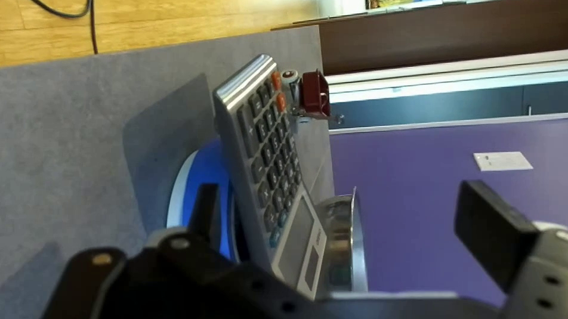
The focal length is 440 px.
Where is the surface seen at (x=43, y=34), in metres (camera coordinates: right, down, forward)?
(-0.644, -0.334, 1.123)

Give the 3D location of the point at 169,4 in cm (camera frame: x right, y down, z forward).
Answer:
(-48.7, -66.1, 181.6)

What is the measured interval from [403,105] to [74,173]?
3334 mm

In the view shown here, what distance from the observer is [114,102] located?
0.602 feet

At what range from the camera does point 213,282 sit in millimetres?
92

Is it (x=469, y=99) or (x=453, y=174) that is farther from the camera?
(x=469, y=99)

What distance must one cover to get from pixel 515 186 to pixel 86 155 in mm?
1231

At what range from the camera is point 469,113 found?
3.210 metres

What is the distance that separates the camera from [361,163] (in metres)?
1.558

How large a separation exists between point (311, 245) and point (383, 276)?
2.150 ft

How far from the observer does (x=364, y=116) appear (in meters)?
3.439

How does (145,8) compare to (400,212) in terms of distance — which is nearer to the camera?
(400,212)

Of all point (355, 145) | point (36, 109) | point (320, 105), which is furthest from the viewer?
point (355, 145)

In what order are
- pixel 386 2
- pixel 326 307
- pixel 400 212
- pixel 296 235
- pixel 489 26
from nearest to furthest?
1. pixel 326 307
2. pixel 296 235
3. pixel 400 212
4. pixel 489 26
5. pixel 386 2

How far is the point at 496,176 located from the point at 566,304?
1287mm

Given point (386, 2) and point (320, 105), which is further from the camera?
point (386, 2)

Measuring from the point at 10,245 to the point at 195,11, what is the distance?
2106 mm

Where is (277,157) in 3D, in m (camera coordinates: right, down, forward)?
(-0.004, -0.001, 0.254)

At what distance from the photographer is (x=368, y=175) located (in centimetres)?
144.5

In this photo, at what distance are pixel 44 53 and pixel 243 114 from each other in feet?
3.750

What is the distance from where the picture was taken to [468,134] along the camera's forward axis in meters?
1.624

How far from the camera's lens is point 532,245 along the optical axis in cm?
12.0

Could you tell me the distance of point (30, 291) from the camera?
0.136 meters
